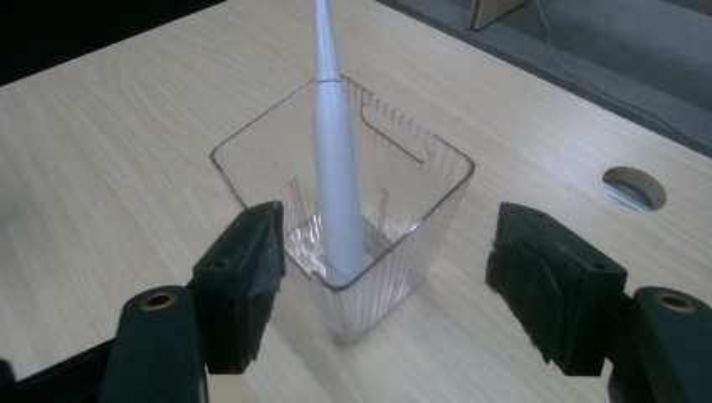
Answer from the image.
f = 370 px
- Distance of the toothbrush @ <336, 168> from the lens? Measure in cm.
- Approximately 20.8cm
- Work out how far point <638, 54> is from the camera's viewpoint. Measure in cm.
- Approximately 158.9cm
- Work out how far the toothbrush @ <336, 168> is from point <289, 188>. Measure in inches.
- Approximately 2.4in
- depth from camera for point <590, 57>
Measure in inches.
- Approximately 62.2in
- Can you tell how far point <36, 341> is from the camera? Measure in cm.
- Approximately 24.0cm
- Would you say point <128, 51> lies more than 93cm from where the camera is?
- No
